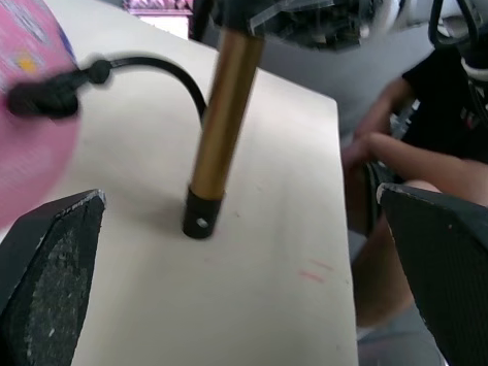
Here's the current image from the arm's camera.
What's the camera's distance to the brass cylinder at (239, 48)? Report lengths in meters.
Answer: approximately 0.240 meters
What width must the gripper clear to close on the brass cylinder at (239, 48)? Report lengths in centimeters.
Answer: approximately 2.4 centimeters
